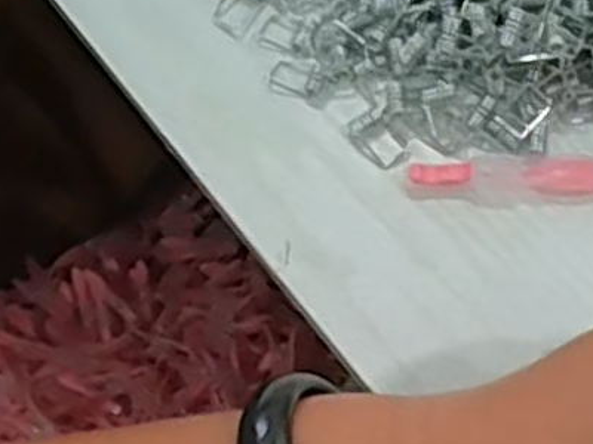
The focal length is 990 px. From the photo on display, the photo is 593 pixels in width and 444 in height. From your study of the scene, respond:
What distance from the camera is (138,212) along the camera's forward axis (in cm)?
116.9

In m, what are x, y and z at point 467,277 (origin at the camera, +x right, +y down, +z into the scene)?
(0.061, 0.020, 0.347)

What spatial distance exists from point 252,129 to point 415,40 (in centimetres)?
7.0

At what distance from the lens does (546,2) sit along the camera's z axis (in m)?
0.355

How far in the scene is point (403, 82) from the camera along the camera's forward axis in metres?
0.379

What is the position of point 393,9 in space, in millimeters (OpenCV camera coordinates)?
(38, -82, 386)

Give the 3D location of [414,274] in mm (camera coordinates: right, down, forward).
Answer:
(42, 19, 352)

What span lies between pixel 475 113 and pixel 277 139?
75 millimetres

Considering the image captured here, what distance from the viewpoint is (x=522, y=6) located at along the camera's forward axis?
0.357 meters

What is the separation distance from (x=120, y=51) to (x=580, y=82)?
17.8 cm

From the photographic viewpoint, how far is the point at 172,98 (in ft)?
1.311

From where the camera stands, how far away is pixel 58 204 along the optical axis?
3.719 feet

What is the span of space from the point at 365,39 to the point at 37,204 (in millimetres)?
787

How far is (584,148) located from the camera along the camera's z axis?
363 mm

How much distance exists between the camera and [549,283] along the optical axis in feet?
1.124

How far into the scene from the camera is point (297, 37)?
40.1 centimetres
